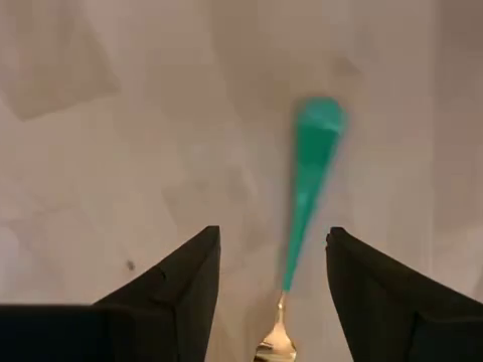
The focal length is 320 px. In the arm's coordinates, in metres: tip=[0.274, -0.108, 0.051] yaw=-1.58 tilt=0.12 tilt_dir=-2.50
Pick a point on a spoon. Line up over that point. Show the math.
Spoon: pixel (307, 191)
Spot straight below the gripper: (256, 170)
Gap right in the image ≈ 0.025 m
Gap up in the image ≈ -0.011 m
Image right, in the arm's axes = (cos(yaw), sin(yaw)) = (cos(-1.58), sin(-1.58)) = (-0.009, -1.000)
Image up, in the arm's axes = (-sin(yaw), cos(yaw)) = (1.000, -0.009)
Move = gap right × image right + gap up × image up = 0.025 × (-0.009, -1.000) + (-0.011) × (1.000, -0.009) = (-0.011, -0.025) m
Goal = tip + move = (0.274, -0.108) + (-0.011, -0.025) = (0.263, -0.133) m
Distance to move = √((-0.011)² + (-0.025)²) = 0.027 m
Already lined up (within 0.02 m)? 0.027 ≥ 0.02, so no
